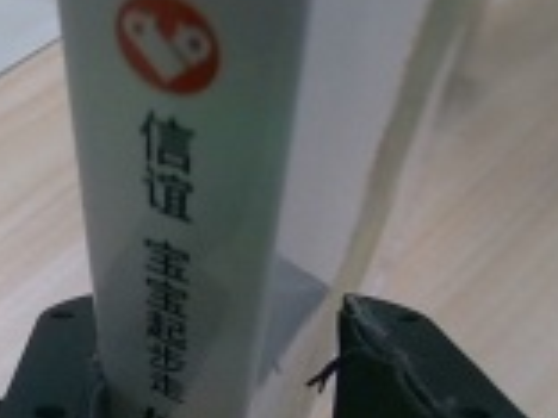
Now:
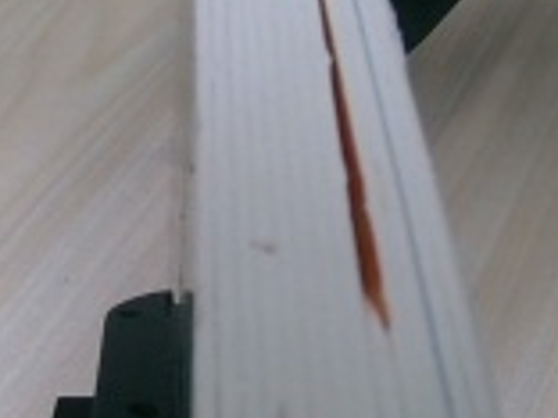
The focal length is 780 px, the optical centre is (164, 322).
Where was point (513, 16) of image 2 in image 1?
out of view
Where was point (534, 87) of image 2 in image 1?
out of view
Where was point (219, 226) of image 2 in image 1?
moved
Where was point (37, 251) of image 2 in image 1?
hidden
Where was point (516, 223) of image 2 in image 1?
out of view
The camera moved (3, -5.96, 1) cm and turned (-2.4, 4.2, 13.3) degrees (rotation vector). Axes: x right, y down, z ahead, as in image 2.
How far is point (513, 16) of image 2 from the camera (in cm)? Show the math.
In image 1: out of view, so can't triangulate
Depth by eye ≈ 25.5 cm
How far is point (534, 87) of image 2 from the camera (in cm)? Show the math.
In image 1: out of view, so can't triangulate
Depth by eye ≈ 23.7 cm
